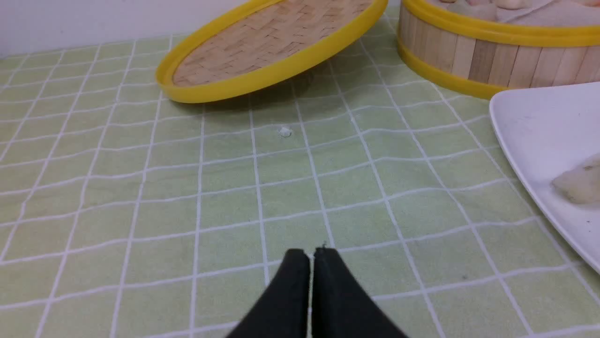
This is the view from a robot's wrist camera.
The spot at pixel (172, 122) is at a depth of 40.4 centimetres.
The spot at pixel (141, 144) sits 38.0 centimetres from the camera.
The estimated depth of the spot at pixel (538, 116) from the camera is 34.3 centimetres.
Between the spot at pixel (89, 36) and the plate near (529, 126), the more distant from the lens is the spot at pixel (89, 36).
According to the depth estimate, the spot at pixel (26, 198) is 33.3 centimetres from the camera.
